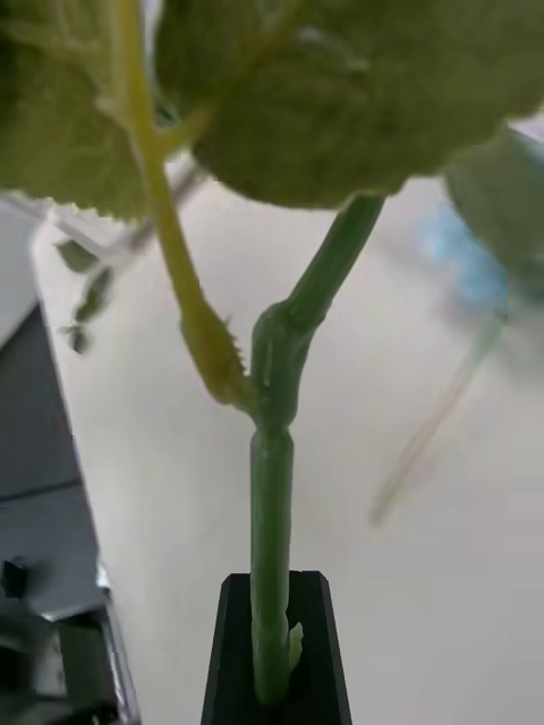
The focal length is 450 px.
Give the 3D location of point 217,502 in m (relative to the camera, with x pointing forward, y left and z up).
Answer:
(0.438, 0.048, -0.136)

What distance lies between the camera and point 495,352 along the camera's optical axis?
331 millimetres

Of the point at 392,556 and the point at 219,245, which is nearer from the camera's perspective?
the point at 392,556

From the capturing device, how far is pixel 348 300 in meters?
0.429

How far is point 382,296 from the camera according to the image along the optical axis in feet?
1.338

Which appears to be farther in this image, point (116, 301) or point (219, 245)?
point (116, 301)

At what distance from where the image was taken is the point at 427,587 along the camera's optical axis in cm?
30.4

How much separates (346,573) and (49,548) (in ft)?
6.186

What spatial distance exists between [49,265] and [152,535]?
0.661 m

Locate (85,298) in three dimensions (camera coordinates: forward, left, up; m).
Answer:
(0.743, 0.302, 0.110)

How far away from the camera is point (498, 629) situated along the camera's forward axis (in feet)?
0.895

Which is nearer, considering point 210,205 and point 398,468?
point 398,468

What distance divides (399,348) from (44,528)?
1.997m

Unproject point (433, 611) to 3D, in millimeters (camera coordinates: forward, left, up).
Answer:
(297, -112, -166)

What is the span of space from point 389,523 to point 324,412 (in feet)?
0.358

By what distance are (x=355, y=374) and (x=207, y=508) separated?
0.647 feet

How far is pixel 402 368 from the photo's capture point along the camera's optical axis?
0.371 metres

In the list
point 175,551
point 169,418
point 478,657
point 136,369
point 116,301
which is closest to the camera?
point 478,657

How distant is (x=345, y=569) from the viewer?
341 mm

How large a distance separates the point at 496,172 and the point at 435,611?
10.83 inches

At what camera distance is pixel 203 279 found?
0.579 m

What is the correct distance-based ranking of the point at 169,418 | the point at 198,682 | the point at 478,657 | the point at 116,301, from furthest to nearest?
the point at 116,301, the point at 169,418, the point at 198,682, the point at 478,657

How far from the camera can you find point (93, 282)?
2.447 ft
